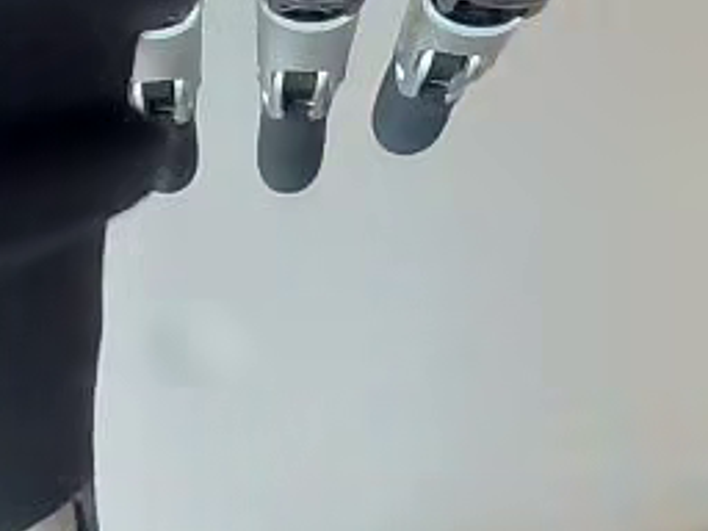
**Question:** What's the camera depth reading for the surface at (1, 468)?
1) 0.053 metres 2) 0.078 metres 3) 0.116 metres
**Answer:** 1

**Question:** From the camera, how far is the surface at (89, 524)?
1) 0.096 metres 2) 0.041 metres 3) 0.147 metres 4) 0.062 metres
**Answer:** 4

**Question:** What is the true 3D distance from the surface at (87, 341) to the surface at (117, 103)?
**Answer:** 0.017 metres

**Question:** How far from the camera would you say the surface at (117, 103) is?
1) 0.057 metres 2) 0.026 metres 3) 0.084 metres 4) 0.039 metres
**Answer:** 1

